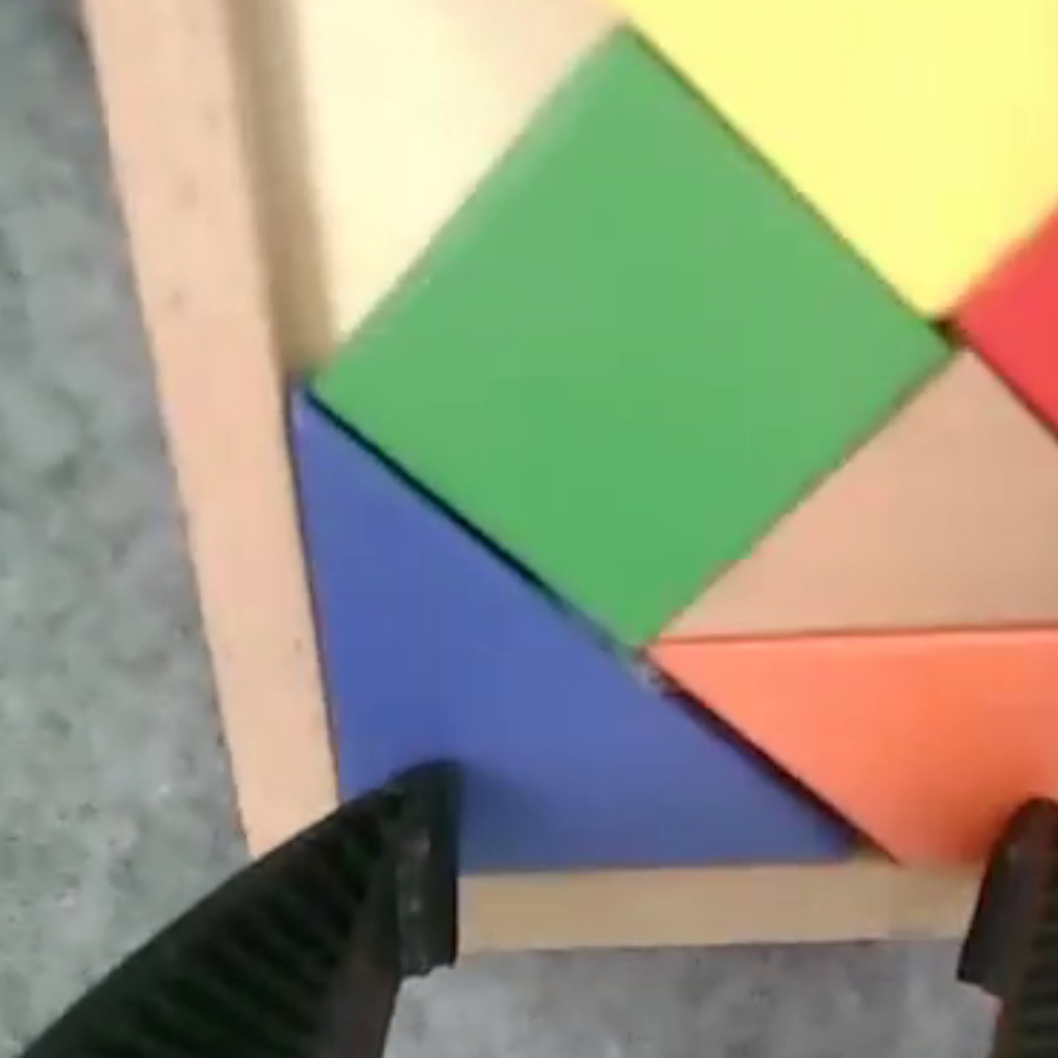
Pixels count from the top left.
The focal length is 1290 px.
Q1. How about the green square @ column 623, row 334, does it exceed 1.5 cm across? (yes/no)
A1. Yes

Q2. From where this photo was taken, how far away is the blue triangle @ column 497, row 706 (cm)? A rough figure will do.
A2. ~12 cm

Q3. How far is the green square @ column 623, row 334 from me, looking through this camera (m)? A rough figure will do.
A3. ~0.10 m

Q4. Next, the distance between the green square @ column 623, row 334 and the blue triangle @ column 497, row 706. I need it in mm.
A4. ~36 mm

